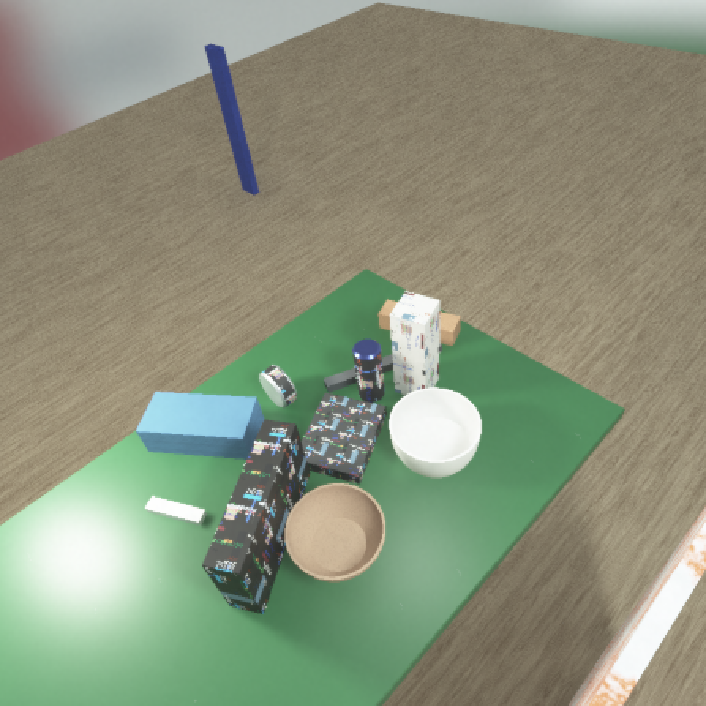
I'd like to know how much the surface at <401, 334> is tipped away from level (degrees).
90
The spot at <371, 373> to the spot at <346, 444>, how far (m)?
0.139
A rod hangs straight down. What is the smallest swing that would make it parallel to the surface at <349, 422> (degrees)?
90
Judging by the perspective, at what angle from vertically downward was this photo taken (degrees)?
44
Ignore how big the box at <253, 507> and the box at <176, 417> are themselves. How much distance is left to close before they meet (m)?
0.063
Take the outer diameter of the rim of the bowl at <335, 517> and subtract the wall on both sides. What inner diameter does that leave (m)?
0.150
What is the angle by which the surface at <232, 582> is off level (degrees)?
90
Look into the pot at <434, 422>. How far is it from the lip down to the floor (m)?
0.067
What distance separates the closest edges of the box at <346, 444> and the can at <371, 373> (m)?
0.016
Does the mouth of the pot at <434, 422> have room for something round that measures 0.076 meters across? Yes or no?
Yes
